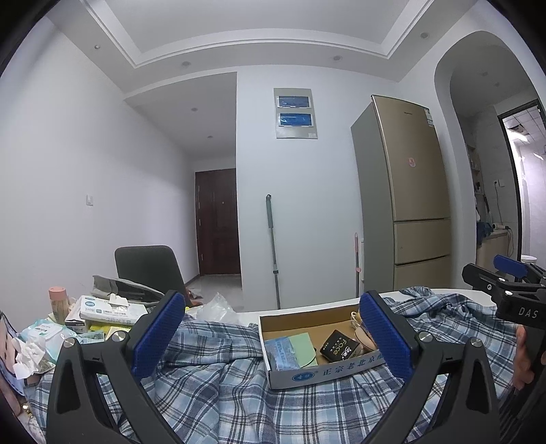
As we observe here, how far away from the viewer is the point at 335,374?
9.49 inches

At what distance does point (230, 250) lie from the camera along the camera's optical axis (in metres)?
4.090

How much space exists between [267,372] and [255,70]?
6.829 feet

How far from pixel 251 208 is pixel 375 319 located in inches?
56.99

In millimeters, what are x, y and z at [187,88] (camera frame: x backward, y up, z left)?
(-1670, 1460, 884)

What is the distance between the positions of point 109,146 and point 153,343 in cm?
218.9

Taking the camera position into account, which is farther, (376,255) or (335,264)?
(335,264)

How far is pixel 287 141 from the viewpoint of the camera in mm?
1517

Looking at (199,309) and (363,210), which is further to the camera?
(363,210)

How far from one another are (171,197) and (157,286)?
98.06 inches

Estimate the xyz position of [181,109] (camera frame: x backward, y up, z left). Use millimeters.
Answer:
(-2073, 1481, 1112)

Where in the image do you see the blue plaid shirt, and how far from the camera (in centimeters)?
(246,402), 19.5 centimeters

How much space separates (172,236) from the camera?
2978mm

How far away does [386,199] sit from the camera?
3.700 ft

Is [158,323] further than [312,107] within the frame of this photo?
No

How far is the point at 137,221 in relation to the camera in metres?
2.027

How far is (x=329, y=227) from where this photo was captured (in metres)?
1.523

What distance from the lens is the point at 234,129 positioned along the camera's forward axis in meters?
2.899
